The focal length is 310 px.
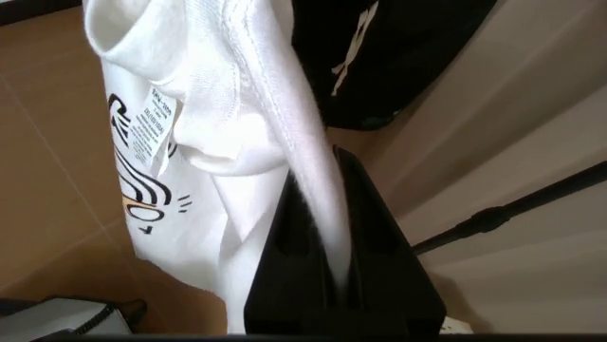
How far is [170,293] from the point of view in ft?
3.345

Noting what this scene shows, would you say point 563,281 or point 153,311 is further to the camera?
point 153,311

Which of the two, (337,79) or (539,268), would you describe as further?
(539,268)

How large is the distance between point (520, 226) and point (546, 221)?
6.9 cm

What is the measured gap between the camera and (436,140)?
0.836 m

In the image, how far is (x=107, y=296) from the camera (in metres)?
0.965

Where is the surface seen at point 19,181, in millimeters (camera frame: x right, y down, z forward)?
(-988, 35, 1050)

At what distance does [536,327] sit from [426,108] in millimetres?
727

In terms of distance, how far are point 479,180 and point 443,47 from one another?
0.399 metres

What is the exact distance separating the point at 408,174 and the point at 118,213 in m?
1.015

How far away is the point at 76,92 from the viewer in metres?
1.262

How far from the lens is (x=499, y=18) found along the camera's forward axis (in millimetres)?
577

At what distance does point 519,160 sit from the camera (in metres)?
0.677

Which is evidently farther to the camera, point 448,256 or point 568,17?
point 448,256

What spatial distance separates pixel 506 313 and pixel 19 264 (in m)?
1.553

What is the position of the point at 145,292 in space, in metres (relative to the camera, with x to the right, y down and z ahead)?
(-0.519, 0.397, 1.001)

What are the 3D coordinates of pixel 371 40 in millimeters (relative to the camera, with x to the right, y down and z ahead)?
(115, -220, 510)

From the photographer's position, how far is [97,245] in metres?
1.027

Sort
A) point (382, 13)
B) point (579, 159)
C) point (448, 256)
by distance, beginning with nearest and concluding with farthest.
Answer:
point (382, 13) → point (579, 159) → point (448, 256)

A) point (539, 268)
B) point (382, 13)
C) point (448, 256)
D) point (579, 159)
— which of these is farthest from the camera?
point (448, 256)

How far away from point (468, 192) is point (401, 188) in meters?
0.235

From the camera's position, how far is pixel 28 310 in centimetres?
70.0

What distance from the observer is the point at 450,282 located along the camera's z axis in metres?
1.106
